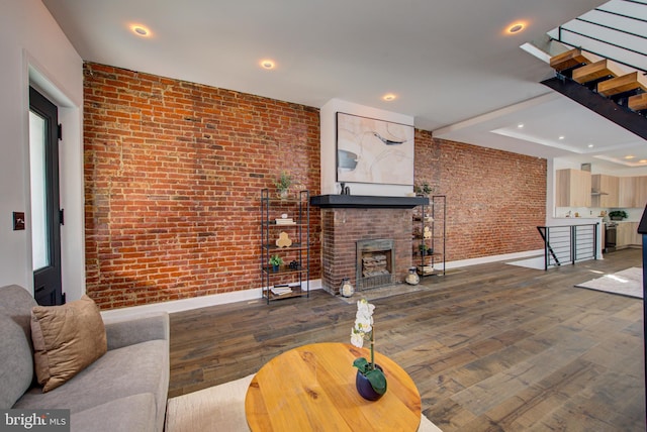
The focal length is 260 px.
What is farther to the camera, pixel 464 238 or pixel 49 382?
pixel 464 238

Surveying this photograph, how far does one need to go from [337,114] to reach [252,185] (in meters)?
1.65

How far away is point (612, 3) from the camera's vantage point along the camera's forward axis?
2633mm

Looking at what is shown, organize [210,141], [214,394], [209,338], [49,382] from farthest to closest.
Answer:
[210,141]
[209,338]
[214,394]
[49,382]

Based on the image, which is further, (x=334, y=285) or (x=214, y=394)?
(x=334, y=285)

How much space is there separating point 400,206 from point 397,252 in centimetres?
82

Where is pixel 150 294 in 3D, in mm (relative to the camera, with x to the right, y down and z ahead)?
(-2127, 961, 3217)

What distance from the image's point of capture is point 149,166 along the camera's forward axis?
10.5ft

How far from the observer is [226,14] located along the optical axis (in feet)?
7.30

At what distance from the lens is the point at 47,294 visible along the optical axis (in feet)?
7.72

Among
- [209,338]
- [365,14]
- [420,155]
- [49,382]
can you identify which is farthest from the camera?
[420,155]

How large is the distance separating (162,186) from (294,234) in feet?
6.19

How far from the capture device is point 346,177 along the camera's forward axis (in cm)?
402

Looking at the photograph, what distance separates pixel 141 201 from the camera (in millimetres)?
3160

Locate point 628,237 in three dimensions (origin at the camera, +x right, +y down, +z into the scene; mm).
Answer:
(9879, 704, 8500)

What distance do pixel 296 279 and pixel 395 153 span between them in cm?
265

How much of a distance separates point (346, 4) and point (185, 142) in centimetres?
245

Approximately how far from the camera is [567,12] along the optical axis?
7.22ft

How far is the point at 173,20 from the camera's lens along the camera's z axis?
2295mm

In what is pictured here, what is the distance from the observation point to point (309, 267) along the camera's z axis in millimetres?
4211

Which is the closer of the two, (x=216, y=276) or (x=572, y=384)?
(x=572, y=384)

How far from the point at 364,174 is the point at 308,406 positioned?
3.44 meters

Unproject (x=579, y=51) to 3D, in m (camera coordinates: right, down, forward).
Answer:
(2.73, -1.75, 2.80)
